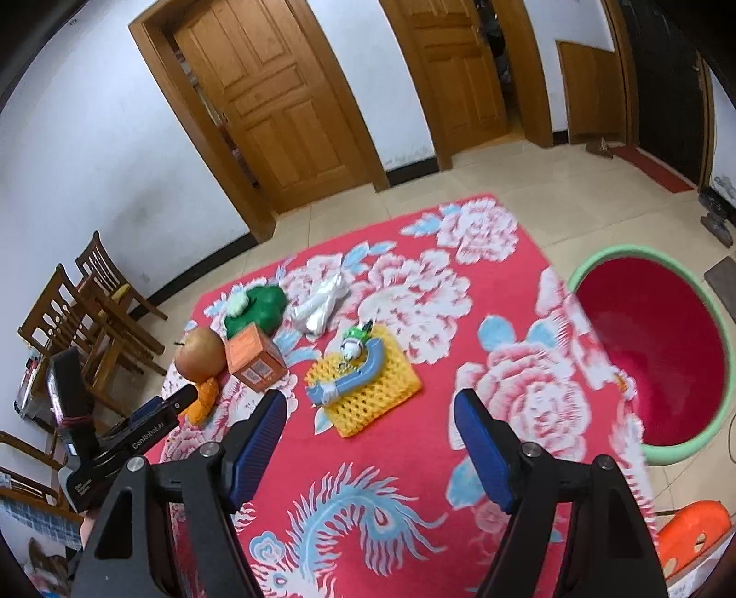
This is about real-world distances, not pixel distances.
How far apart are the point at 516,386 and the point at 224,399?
30.2cm

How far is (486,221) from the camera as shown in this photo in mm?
328

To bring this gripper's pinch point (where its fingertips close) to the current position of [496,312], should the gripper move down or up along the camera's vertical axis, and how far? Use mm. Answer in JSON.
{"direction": "up", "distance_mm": 43}

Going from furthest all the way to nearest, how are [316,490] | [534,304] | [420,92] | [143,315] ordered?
[143,315], [420,92], [534,304], [316,490]

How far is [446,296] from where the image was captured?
0.28 metres

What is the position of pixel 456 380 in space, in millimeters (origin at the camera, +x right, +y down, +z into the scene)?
(70, 49, 217)

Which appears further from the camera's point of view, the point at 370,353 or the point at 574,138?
the point at 574,138

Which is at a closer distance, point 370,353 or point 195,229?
point 370,353

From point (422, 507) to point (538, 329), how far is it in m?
0.17

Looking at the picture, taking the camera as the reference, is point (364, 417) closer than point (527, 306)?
Yes

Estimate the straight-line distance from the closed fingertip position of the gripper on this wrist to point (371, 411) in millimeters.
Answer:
86

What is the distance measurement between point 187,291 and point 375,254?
2.13 m

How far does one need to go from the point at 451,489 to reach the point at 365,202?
5.780ft

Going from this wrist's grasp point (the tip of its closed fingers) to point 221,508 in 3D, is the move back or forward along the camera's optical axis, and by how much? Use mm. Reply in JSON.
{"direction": "back", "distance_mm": 77}

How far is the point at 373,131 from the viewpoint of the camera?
1.42 metres

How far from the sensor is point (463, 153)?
5.769 ft

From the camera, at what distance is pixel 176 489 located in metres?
0.06

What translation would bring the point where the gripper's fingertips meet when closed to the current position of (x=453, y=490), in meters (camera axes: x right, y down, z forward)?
(0.057, 0.081, 0.034)

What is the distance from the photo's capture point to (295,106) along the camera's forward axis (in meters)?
1.41

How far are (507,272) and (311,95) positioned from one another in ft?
6.00

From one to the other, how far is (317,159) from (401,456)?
2.00 meters

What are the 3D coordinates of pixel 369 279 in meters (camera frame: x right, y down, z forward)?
(0.000, -0.047, 0.331)

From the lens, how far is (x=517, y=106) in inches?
67.31

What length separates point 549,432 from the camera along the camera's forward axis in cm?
16.2

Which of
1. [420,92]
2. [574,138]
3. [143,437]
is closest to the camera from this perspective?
[143,437]

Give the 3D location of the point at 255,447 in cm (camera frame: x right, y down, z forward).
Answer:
(-3.6, 4.1, 7.9)

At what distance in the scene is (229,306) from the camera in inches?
13.27
